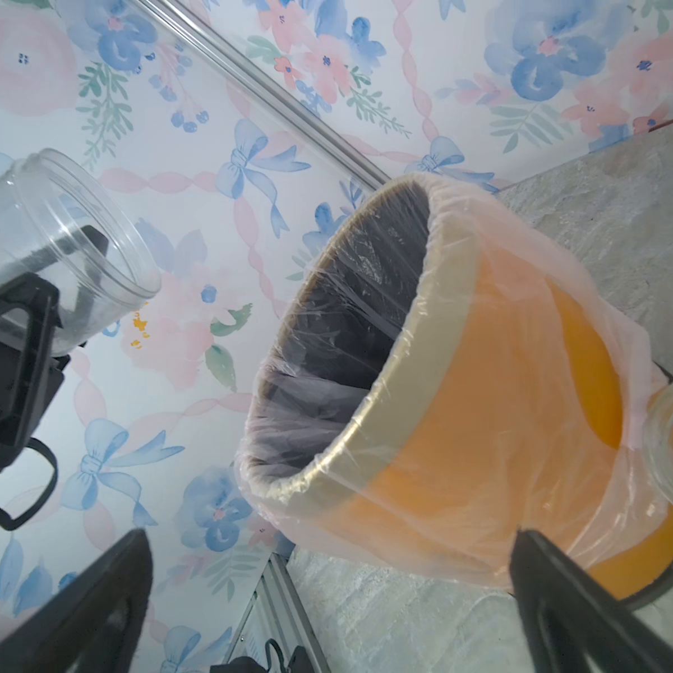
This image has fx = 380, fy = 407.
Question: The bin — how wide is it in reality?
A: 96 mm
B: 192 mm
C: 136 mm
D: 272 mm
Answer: D

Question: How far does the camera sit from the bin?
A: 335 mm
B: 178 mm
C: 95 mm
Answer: B

